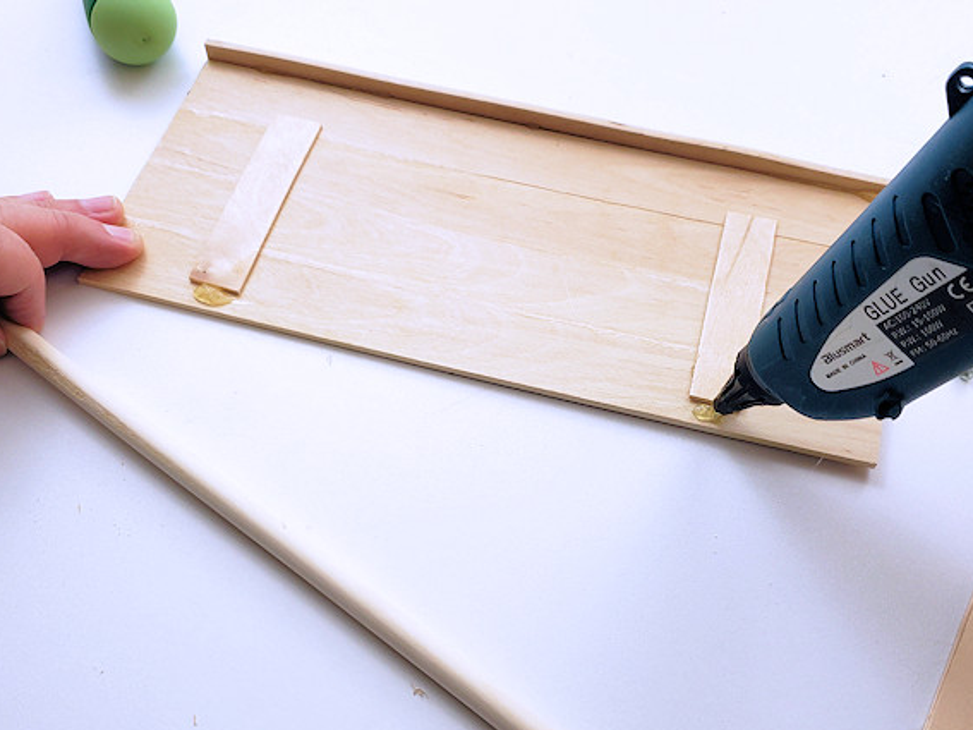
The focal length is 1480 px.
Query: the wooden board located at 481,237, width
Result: 8 cm.
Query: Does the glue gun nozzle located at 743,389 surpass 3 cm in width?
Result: No.
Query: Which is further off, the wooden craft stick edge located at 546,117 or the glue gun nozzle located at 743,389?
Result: The wooden craft stick edge.
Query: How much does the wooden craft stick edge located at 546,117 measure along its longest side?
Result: 22 cm.
